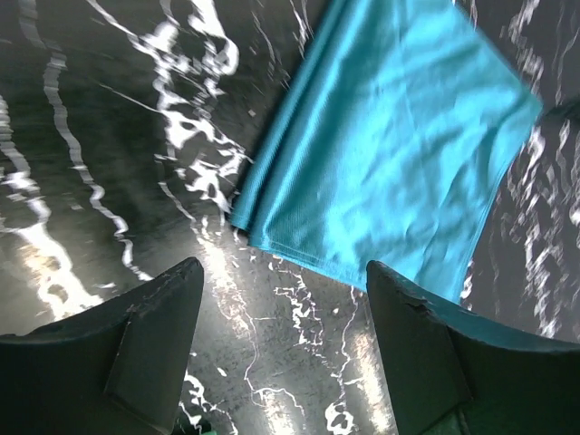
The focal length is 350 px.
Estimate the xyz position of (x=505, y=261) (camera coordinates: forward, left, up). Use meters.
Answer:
(0.391, -0.239, -0.045)

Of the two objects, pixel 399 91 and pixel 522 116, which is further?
pixel 522 116

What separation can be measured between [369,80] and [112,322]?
0.816 ft

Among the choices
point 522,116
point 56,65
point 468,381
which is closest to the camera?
point 468,381

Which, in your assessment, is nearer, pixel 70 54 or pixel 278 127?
pixel 70 54

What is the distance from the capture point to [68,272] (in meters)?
0.202

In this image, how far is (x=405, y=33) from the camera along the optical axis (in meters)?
0.273

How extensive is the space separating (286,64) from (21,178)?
171mm

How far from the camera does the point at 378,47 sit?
264 mm

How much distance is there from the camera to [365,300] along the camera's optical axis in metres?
0.308

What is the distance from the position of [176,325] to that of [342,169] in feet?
0.626

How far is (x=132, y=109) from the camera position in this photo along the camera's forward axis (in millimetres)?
202

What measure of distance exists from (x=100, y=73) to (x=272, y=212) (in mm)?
127

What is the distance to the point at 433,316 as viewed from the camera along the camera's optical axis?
0.279 ft

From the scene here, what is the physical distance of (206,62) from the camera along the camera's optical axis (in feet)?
0.704

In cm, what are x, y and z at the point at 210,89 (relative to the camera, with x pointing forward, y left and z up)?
(21.9, 5.0, 8.2)

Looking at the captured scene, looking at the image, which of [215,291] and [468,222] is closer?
[215,291]

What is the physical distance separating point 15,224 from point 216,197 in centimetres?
11.0

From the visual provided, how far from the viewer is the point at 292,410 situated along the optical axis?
0.294 metres

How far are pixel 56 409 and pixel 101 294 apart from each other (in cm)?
17.3

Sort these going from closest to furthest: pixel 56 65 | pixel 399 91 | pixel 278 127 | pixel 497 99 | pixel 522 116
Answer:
pixel 56 65
pixel 278 127
pixel 399 91
pixel 497 99
pixel 522 116

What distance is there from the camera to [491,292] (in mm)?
390

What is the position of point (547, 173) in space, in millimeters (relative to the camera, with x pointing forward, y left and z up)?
(396, -291, 54)
